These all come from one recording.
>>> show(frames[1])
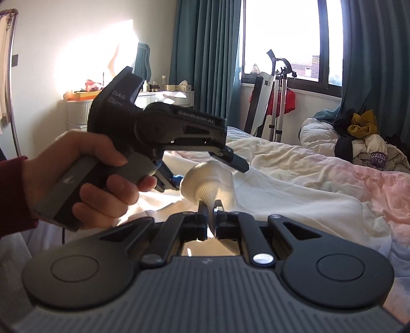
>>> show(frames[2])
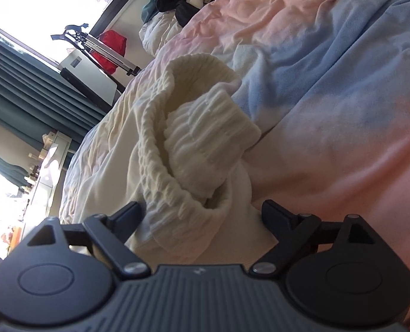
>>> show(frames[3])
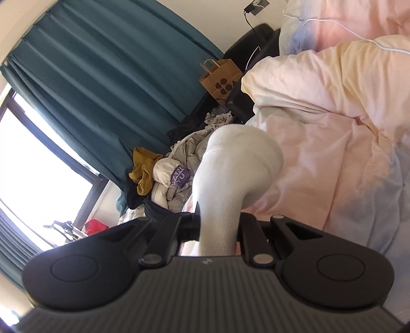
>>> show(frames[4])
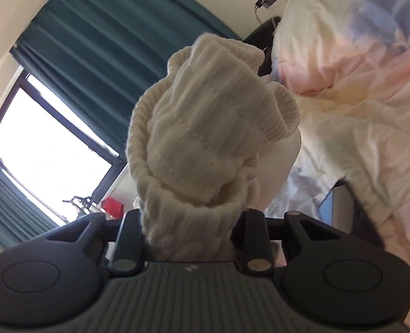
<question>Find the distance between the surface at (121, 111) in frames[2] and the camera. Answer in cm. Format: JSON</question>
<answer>{"result_cm": 55}</answer>
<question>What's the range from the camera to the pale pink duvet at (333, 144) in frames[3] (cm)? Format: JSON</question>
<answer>{"result_cm": 27}</answer>
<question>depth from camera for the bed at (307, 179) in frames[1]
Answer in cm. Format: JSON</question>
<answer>{"result_cm": 44}</answer>
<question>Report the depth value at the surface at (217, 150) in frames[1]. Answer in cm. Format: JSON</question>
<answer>{"result_cm": 21}</answer>
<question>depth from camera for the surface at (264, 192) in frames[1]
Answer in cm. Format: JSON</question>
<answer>{"result_cm": 33}</answer>
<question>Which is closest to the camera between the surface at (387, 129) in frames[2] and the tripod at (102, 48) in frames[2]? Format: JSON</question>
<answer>{"result": "surface at (387, 129) in frames[2]"}</answer>
